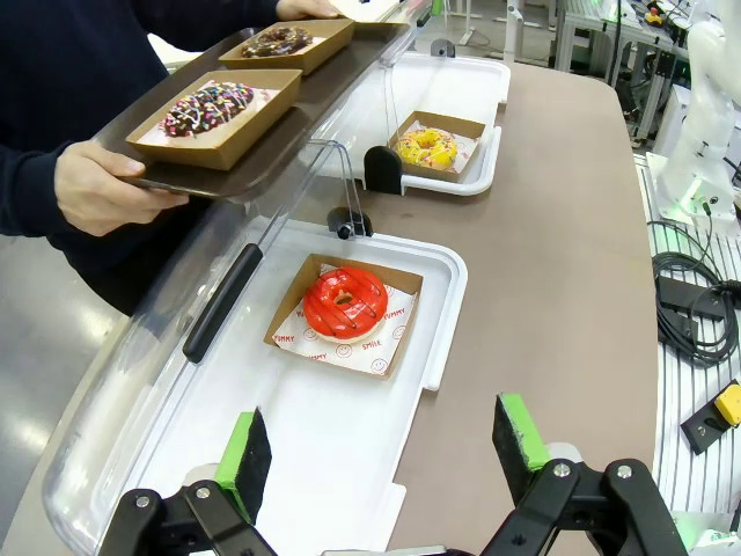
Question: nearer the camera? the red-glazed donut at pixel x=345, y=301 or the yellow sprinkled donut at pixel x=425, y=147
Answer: red-glazed donut

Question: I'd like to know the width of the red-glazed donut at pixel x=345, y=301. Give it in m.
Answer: 0.090

